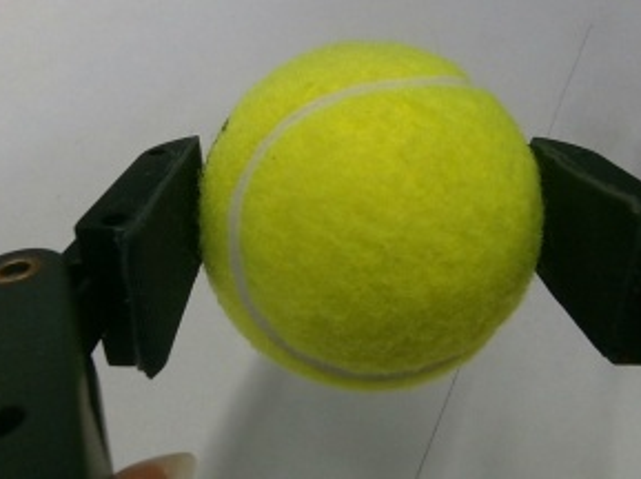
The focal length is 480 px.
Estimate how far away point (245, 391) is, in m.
0.16
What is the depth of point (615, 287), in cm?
8.2
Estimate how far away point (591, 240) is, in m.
0.09
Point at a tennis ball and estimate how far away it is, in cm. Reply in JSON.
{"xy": [369, 207], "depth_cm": 7.8}
